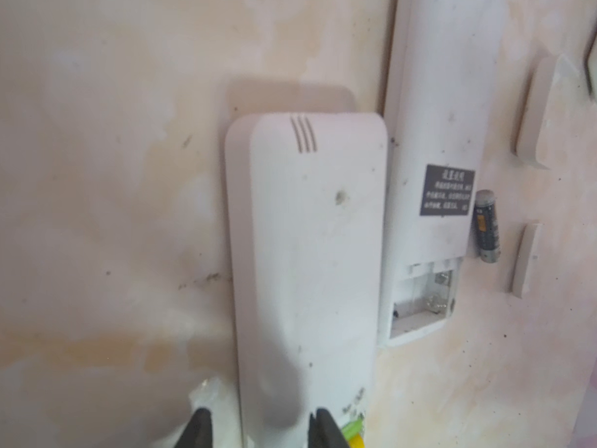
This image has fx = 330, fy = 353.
<question>Quick one: depth of the surface at x=428, y=386? Tell me briefly.</question>
<answer>Maybe 7.7 inches.</answer>
<question>Of the surface at x=116, y=30 and the white remote control located at x=305, y=261, which sits deeper in the scene? Answer in a sentence.</question>
<answer>The white remote control located at x=305, y=261, it's more distant.</answer>
<question>Measure the surface at x=574, y=409 to the white remote control located at x=305, y=261, straight line. Tell me briefly.</question>
<answer>Straight line: 24.6 inches.</answer>
<question>Taking the surface at x=79, y=116 as the closer one, how much farther is the surface at x=574, y=409? Answer in a sentence.</question>
<answer>Depth difference is 17.6 inches.</answer>
<question>What distance is the surface at x=547, y=384 from the camera at? Tell me briefly.</question>
<answer>Depth: 15.0 inches.</answer>
<question>Which is more close to camera, the surface at x=342, y=39 or the surface at x=91, y=283? Tell me briefly.</question>
<answer>The surface at x=91, y=283.</answer>
<question>Tell me the distance between the surface at x=547, y=384 and the surface at x=79, y=116. Tell me briefly.</question>
<answer>Best guess: 18.8 inches.</answer>
